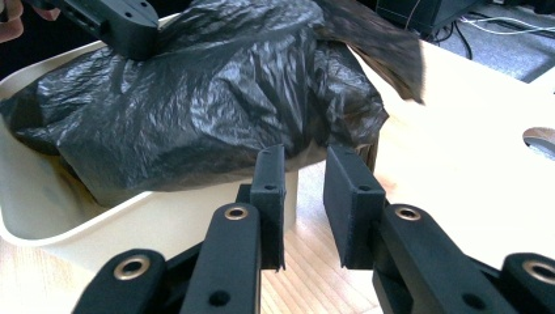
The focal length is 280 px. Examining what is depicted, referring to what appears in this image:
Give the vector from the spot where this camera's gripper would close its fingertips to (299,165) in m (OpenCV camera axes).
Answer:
(0.003, -0.004, 0.040)

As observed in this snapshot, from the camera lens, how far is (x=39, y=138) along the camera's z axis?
0.563 ft

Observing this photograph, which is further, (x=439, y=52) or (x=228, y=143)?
(x=439, y=52)

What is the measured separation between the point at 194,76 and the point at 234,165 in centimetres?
5.1

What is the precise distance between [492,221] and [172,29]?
292 mm

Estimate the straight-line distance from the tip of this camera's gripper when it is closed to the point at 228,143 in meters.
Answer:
0.042

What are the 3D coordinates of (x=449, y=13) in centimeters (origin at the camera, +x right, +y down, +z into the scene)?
(89.1, -74.1, 144.9)

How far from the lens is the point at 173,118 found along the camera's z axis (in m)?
0.140

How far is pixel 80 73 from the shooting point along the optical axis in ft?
0.568

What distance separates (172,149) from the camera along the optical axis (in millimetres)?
137

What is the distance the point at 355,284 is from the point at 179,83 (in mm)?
194

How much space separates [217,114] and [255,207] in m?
0.076

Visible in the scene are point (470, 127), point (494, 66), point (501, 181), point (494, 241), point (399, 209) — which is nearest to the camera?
point (399, 209)

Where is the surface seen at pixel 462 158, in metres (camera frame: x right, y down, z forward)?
(0.192, 0.001, 0.291)

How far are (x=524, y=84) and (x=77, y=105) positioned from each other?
0.474m

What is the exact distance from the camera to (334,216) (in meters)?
0.092

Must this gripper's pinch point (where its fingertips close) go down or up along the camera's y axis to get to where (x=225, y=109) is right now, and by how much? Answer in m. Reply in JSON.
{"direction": "up", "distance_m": 0.032}

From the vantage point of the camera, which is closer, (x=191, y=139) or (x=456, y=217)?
(x=191, y=139)

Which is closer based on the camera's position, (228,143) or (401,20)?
(228,143)

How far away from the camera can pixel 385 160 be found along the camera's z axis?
11.74 inches

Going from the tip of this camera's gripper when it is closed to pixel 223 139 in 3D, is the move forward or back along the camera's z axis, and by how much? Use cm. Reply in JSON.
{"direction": "forward", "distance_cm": 2.3}

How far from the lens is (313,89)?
0.141 m

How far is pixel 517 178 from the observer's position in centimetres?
27.1

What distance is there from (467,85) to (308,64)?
0.325 metres

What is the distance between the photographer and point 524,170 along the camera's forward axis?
0.276m

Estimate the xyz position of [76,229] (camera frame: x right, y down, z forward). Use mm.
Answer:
(-83, 30, 117)

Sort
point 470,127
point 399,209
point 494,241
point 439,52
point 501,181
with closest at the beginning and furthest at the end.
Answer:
point 399,209 < point 494,241 < point 501,181 < point 470,127 < point 439,52
